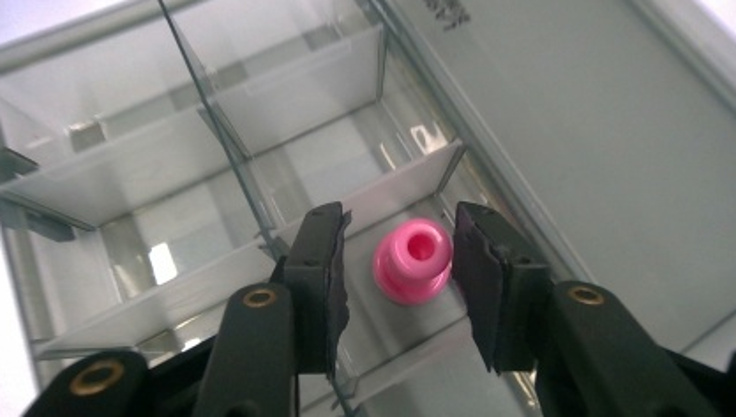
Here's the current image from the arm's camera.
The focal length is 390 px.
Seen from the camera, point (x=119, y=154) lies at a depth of 0.12 meters.
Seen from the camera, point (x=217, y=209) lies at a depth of 0.15 meters.
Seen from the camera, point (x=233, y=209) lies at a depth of 0.15 meters.
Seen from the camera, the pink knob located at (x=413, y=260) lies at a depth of 0.11 meters.
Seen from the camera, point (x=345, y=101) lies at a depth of 0.15 meters.
